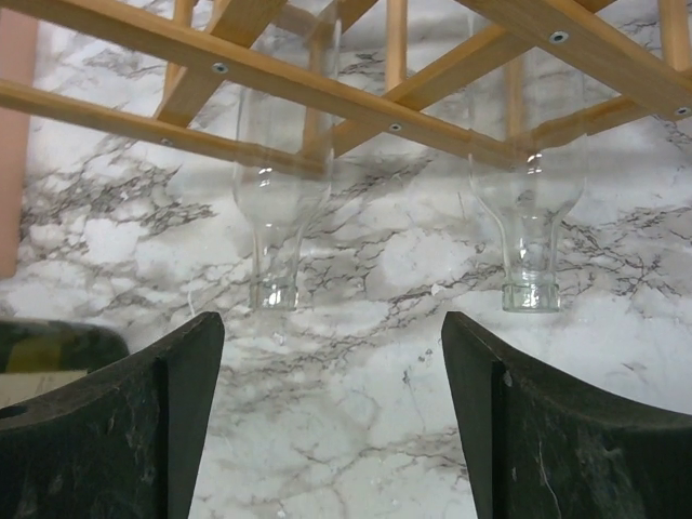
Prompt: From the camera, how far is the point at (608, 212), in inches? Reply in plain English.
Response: Relative to the camera, the point at (608, 212) sits at a depth of 12.6 in.

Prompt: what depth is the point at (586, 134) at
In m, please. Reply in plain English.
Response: The z-distance from the camera to the point at (586, 134) is 0.284 m.

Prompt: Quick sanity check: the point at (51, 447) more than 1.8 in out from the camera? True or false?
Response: True.

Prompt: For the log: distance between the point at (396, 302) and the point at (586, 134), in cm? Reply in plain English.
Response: The point at (586, 134) lies at a distance from the point at (396, 302) of about 16.5 cm.

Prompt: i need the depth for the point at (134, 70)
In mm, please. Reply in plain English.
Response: In camera coordinates, the point at (134, 70) has a depth of 435 mm.

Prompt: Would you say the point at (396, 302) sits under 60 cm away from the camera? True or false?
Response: True.

